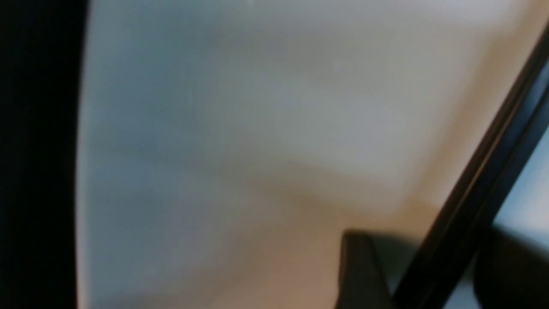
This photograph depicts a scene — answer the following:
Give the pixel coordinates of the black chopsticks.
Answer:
[471, 189]

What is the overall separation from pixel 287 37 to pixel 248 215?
0.05m

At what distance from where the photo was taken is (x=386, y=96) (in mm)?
106

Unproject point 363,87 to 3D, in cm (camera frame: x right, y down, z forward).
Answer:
(2.2, -2.0, 10.6)

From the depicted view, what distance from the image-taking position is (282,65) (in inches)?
4.18

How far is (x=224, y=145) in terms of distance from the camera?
0.375 ft

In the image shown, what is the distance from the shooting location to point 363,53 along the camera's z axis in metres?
0.10

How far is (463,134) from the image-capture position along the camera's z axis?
107 millimetres

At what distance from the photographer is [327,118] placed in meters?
0.11

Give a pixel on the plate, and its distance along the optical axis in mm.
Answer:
(214, 128), 113 mm

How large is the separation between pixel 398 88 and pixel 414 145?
0.02 meters

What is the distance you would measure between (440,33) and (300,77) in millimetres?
38

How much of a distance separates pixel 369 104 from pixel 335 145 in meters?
0.01

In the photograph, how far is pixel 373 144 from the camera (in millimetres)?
110

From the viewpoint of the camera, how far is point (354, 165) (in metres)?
0.11

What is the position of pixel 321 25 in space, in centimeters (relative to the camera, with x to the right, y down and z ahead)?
(1.0, -3.6, 10.2)
